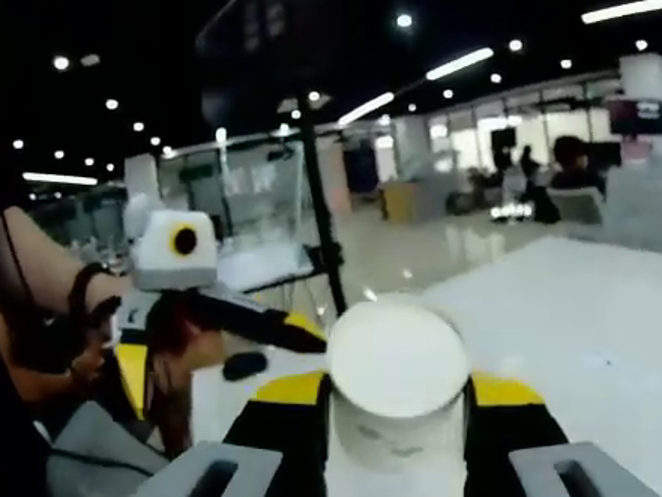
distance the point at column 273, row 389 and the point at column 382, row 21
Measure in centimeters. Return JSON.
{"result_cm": 399.4}
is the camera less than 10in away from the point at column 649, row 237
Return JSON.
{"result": false}
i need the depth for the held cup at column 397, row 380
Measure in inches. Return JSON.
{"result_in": 3.9}
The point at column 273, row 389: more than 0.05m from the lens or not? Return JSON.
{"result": true}
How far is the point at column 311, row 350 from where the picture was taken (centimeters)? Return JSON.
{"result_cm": 25.1}
